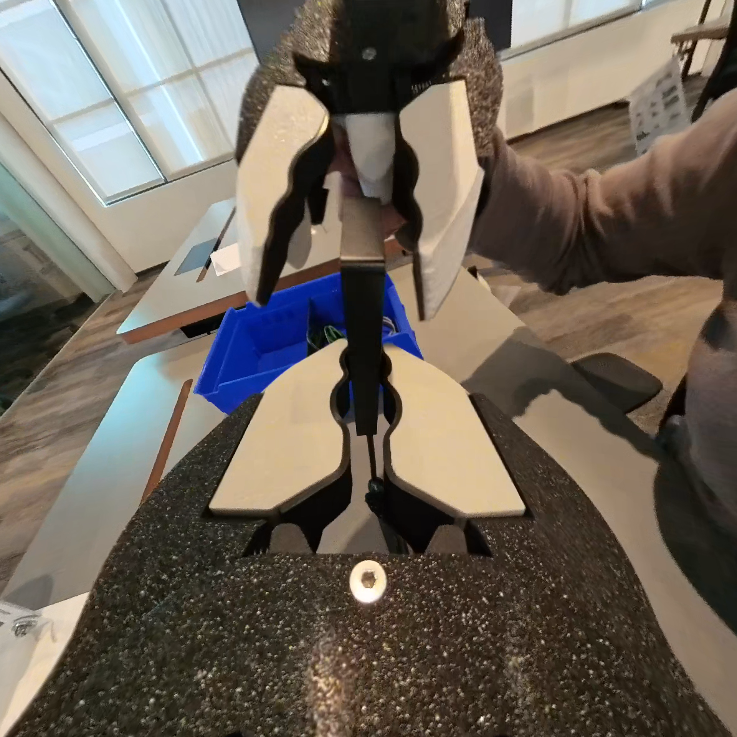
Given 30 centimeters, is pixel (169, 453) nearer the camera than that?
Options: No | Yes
No
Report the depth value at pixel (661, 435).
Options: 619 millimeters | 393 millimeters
393 millimeters
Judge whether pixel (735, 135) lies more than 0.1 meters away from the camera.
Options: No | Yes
Yes
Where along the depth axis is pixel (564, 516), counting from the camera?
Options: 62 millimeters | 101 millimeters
62 millimeters
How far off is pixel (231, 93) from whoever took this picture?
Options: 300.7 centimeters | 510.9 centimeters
300.7 centimeters
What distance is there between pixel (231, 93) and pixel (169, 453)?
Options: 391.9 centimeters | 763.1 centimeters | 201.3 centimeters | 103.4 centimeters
391.9 centimeters
